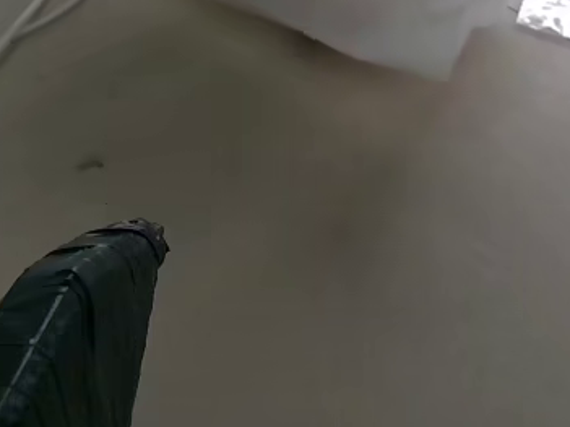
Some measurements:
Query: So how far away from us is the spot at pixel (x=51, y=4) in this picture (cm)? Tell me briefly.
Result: The spot at pixel (x=51, y=4) lies at roughly 27.8 cm from the camera.
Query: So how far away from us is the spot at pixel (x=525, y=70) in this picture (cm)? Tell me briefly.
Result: The spot at pixel (x=525, y=70) lies at roughly 27.3 cm from the camera.
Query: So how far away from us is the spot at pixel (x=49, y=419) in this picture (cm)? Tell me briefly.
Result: The spot at pixel (x=49, y=419) lies at roughly 6.3 cm from the camera.
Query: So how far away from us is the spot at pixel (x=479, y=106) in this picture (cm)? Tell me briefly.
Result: The spot at pixel (x=479, y=106) lies at roughly 25.6 cm from the camera.
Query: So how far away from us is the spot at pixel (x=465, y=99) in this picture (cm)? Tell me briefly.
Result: The spot at pixel (x=465, y=99) lies at roughly 25.7 cm from the camera.
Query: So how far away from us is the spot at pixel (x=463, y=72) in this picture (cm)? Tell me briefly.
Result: The spot at pixel (x=463, y=72) lies at roughly 27.0 cm from the camera.
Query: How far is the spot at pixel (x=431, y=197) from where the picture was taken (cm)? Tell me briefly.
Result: Seen from the camera, the spot at pixel (x=431, y=197) lies at a depth of 22.0 cm.
